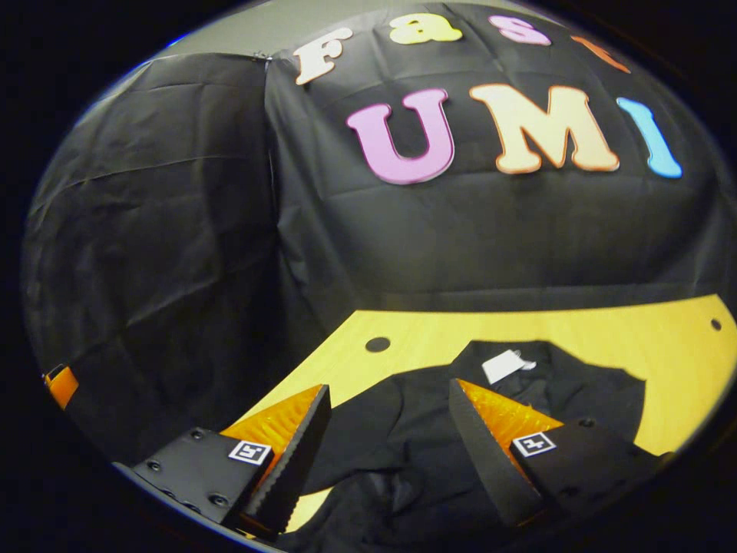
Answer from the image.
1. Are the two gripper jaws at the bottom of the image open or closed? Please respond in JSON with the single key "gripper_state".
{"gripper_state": "open"}
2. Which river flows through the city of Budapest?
The Danube flows through Budapest.
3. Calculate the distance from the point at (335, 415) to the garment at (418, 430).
12.3 centimetres
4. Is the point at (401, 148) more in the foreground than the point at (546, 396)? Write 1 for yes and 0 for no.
0
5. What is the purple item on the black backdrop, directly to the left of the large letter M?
A letter U
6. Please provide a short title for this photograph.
Robotic Gripper Above a Black Garment
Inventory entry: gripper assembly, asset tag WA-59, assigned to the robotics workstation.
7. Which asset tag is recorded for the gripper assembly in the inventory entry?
WA-59
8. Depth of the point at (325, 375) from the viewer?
42.5 centimetres
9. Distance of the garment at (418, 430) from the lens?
25.5 centimetres
